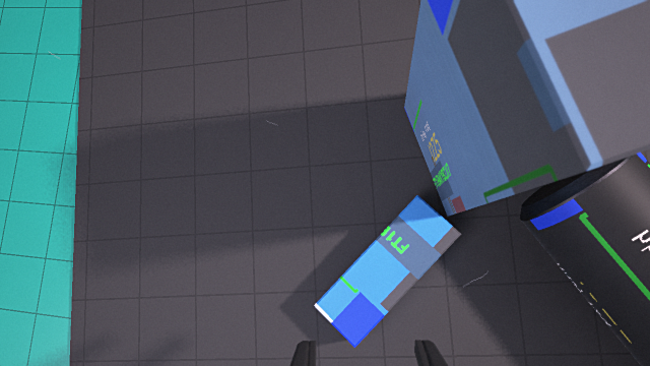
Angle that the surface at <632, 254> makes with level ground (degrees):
24°
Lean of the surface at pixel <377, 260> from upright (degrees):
90°
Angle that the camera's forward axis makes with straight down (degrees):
11°
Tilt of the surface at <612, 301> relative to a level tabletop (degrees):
63°
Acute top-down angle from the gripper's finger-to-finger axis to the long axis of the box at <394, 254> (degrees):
46°
